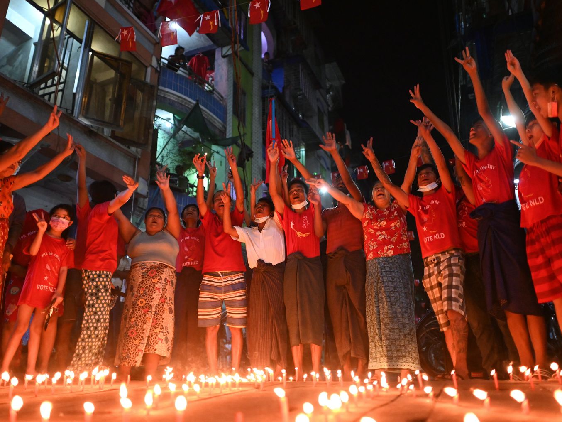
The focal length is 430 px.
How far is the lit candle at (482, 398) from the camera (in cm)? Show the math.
Edge pixels: (473, 389), (489, 405)
True span ≈ 10.8 cm
Apparent span = sqrt((489 - 473)^2 + (405 - 389)^2) = 23 px
Depth = focal length * true span / apparent span = 430 * 10.8 / 23 = 201.9 cm
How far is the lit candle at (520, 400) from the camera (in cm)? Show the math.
Edge pixels: (511, 390), (528, 412)
True span ≈ 12.0 cm
Apparent span = sqrt((528 - 511)^2 + (412 - 390)^2) = 28 px
Depth = focal length * true span / apparent span = 430 * 12.0 / 28 = 184.3 cm
